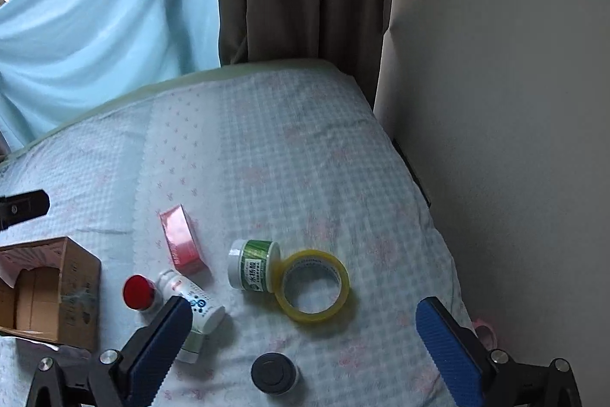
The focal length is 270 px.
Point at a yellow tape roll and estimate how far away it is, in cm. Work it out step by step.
Position in the image: (310, 257)
Opposite edges: (305, 323), (320, 250)
Apparent size = √((320 - 305)² + (323 - 250)²) = 75 px
True size ≈ 9.5 cm
Depth = focal length × true size / apparent size = 270 × 9.5 / 75 = 34.2 cm
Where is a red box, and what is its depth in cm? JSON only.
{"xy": [183, 247], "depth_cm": 34.7}
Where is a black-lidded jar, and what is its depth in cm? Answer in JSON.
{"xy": [274, 374], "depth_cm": 26.8}
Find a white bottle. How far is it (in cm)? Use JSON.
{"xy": [171, 282], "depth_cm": 32.2}
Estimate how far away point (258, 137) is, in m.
0.491
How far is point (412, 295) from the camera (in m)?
0.349
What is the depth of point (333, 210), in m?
0.413
